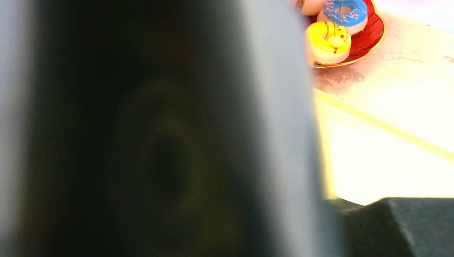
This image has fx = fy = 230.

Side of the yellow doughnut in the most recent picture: right.
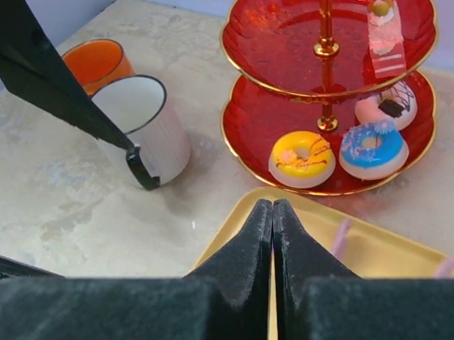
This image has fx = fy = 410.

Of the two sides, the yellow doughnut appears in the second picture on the right.
